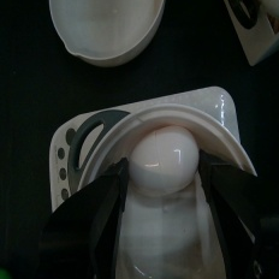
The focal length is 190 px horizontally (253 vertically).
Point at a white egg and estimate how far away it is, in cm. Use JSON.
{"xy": [163, 166], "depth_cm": 12.2}
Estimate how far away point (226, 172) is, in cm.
10.7
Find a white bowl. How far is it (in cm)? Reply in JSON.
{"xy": [106, 22], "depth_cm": 20.2}
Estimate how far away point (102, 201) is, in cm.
8.6
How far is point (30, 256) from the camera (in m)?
0.184
